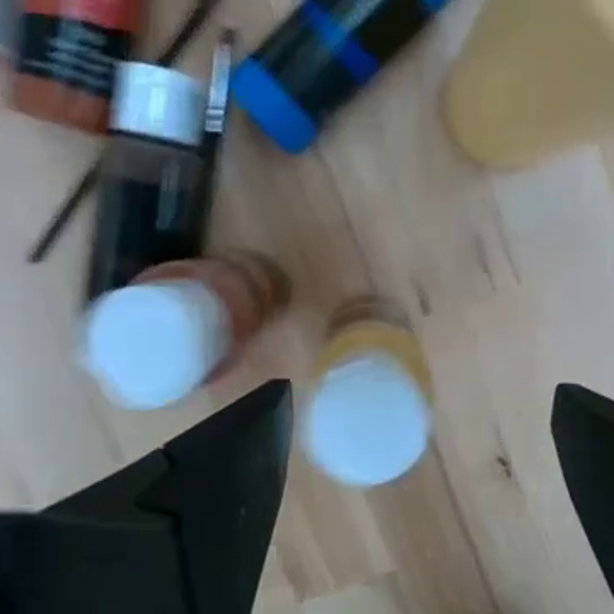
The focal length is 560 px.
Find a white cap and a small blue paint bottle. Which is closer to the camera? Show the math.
White cap: at (157, 326), depth ≈ 11.5 cm
Small blue paint bottle: at (340, 36), depth ≈ 17.1 cm
Compare the depths: 11.5 < 17.1
Closer to the camera: white cap
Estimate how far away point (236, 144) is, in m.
0.206
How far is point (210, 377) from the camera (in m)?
0.127
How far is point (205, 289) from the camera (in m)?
0.132
